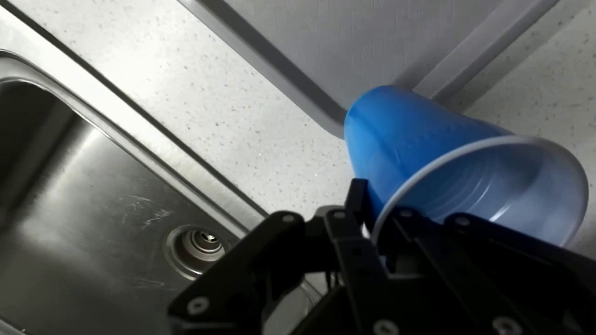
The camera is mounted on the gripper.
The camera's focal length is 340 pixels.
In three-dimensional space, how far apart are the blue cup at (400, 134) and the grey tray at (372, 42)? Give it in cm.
14.0

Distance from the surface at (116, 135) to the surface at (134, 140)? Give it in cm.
1.7

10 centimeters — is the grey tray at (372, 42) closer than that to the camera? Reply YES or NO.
NO

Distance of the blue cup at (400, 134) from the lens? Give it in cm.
14.9

